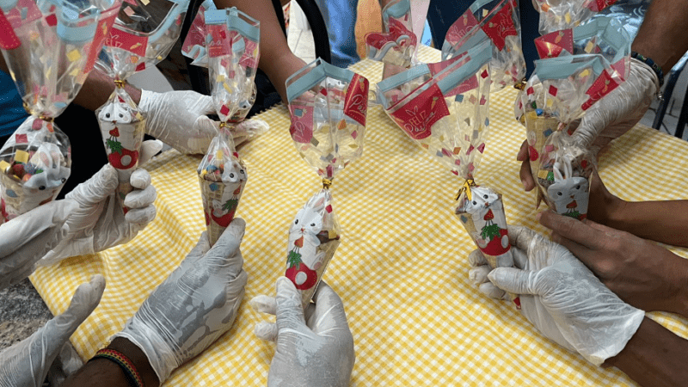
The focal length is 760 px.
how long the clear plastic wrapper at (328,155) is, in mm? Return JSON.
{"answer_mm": 262}
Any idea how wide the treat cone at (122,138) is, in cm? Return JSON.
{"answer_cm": 4.8}
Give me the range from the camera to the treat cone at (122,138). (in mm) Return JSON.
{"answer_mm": 907}
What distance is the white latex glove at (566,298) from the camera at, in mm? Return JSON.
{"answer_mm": 804}
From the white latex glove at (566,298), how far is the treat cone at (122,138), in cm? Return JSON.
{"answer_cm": 54.0}
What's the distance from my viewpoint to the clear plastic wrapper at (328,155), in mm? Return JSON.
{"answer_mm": 829}
